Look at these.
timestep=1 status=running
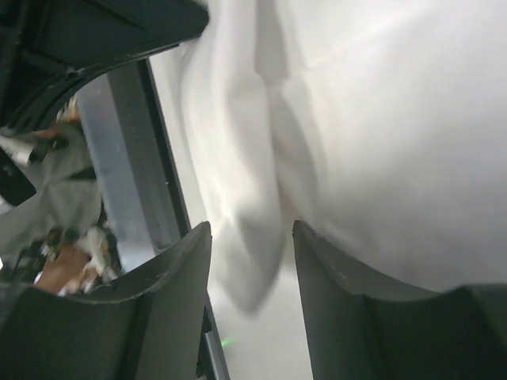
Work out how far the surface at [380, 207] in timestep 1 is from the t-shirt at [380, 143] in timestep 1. 0.023 m or so.
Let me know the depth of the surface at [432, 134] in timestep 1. 0.088 m from the camera.
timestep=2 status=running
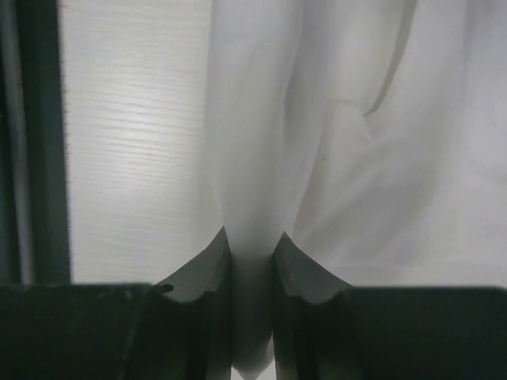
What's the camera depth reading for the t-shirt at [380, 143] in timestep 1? 0.103 m.
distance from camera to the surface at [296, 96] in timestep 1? It's 0.131 m away.
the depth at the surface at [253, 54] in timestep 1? Approximately 0.142 m.
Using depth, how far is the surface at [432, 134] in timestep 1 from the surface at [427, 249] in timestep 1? ~0.037 m
